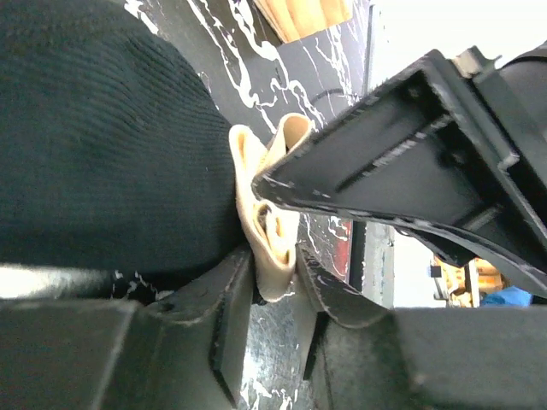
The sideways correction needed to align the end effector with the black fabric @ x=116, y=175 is 4.6 cm left.
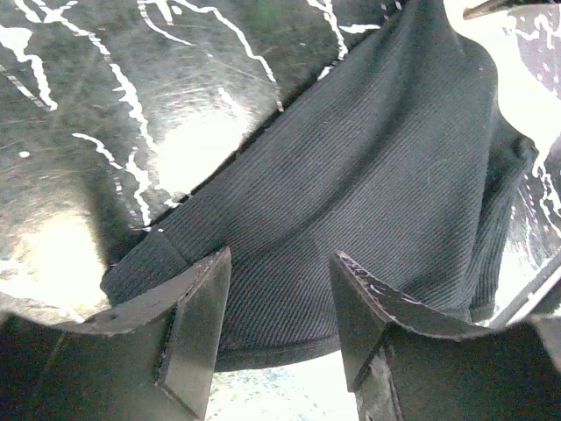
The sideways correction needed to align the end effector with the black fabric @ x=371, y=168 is 4.5 cm right.
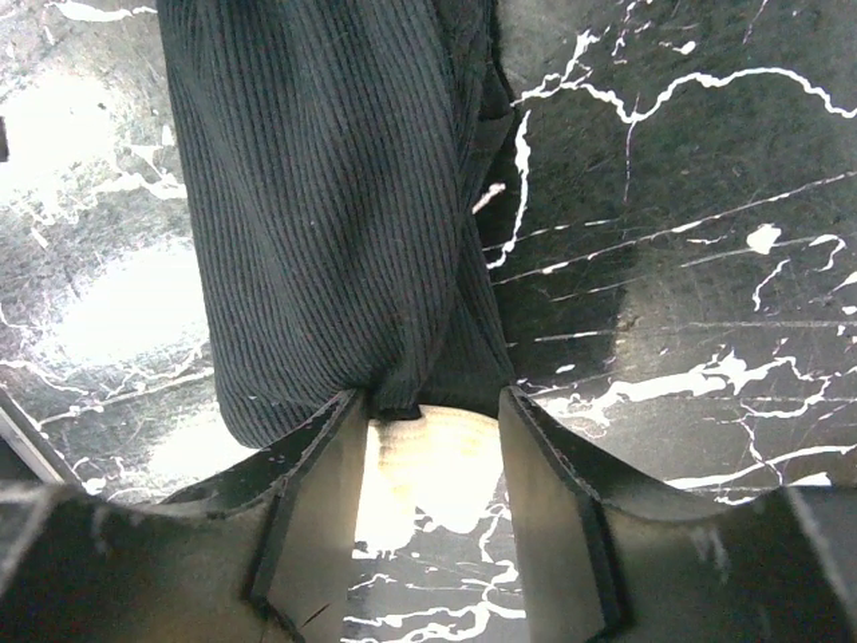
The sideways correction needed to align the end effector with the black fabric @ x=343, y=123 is 1.8 cm left.
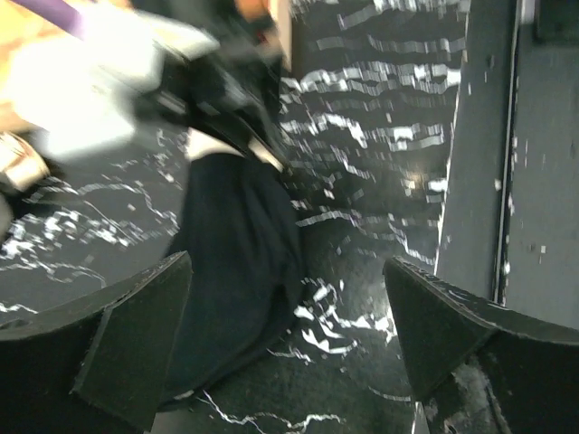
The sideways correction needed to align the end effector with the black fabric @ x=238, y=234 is 4.2 cm left.
